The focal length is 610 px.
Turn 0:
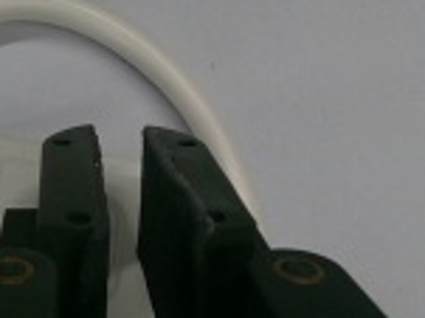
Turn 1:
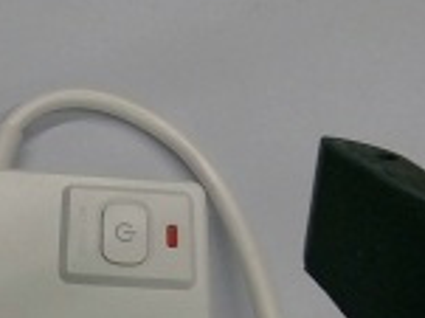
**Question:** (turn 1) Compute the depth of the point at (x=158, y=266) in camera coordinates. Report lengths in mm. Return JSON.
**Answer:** {"value_mm": 175}

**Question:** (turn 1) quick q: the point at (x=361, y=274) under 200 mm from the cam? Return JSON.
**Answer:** {"value": true}

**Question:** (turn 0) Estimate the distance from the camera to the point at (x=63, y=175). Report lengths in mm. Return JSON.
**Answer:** {"value_mm": 87}

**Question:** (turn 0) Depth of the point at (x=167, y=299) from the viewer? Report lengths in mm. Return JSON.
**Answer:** {"value_mm": 87}

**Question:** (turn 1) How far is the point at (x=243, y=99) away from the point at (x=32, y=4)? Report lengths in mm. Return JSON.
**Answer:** {"value_mm": 89}

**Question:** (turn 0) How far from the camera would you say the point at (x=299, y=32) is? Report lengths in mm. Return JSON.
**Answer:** {"value_mm": 168}

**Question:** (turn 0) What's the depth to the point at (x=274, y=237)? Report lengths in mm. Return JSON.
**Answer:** {"value_mm": 153}

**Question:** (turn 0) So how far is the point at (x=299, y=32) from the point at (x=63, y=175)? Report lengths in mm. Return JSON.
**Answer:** {"value_mm": 98}

